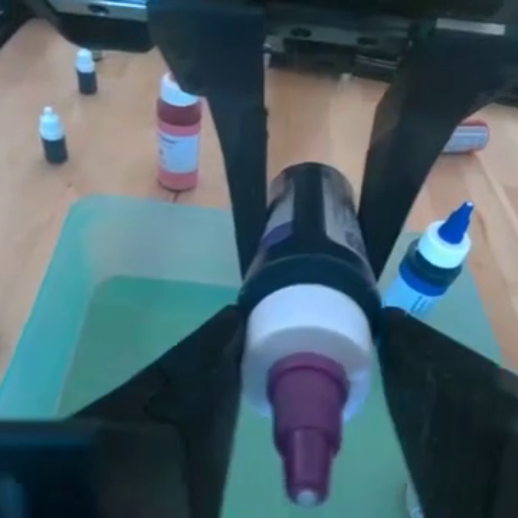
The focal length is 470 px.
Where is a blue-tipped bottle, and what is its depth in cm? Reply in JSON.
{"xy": [436, 252], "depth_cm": 27.7}
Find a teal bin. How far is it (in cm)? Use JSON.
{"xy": [143, 278], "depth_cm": 33.8}
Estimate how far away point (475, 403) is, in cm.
6.7
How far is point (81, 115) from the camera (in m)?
0.46
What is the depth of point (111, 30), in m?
0.16
